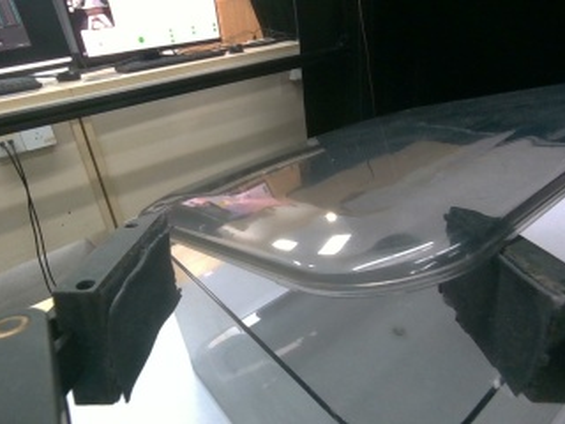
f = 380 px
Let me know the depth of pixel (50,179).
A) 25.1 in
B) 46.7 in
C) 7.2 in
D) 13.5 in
B
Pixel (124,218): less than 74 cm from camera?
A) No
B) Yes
A
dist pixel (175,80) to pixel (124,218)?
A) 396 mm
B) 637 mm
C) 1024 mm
B
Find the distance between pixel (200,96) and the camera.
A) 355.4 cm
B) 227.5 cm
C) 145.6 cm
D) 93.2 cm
C
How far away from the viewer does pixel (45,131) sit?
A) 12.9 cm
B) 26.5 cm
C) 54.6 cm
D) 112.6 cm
D
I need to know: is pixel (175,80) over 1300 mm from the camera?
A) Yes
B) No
B
